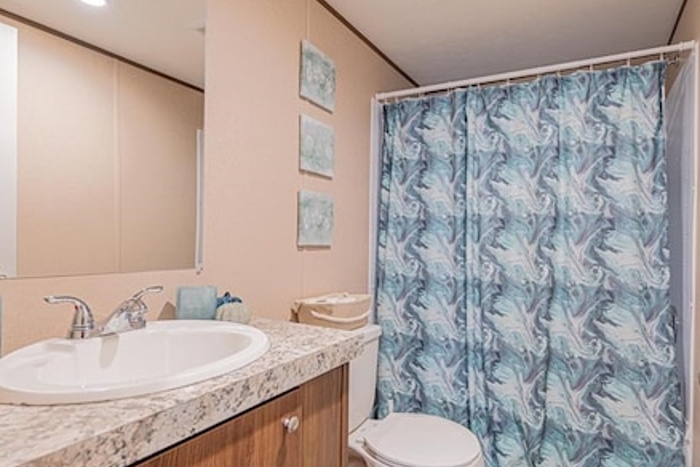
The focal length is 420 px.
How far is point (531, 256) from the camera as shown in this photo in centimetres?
183

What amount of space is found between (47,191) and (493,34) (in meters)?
1.95

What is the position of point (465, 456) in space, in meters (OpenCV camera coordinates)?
(0.42, 0.80, 1.44)

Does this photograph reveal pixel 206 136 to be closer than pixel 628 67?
Yes

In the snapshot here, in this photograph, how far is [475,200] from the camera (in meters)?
1.96

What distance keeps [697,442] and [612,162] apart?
1121 mm

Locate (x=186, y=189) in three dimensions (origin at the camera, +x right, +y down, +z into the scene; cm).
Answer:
(-48, -13, 133)

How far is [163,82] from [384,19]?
3.80 ft

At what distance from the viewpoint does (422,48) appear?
225 centimetres

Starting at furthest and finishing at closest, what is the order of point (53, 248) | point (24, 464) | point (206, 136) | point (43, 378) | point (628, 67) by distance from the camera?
1. point (628, 67)
2. point (206, 136)
3. point (53, 248)
4. point (43, 378)
5. point (24, 464)

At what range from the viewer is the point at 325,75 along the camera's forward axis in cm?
188

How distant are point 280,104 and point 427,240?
96 centimetres

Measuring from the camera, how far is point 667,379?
152cm

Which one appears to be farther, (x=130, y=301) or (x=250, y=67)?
(x=250, y=67)

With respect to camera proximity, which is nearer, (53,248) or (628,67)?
(53,248)

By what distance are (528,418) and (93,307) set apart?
5.67 ft

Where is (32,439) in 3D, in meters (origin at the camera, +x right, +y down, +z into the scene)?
(-0.40, 0.26, 0.58)

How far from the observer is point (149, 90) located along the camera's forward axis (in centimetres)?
126

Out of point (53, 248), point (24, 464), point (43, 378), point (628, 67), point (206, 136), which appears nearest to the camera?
point (24, 464)

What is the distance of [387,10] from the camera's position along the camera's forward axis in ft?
6.29

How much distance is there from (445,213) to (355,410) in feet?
3.32

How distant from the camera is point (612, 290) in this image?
5.38ft

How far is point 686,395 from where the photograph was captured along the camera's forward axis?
1534 mm
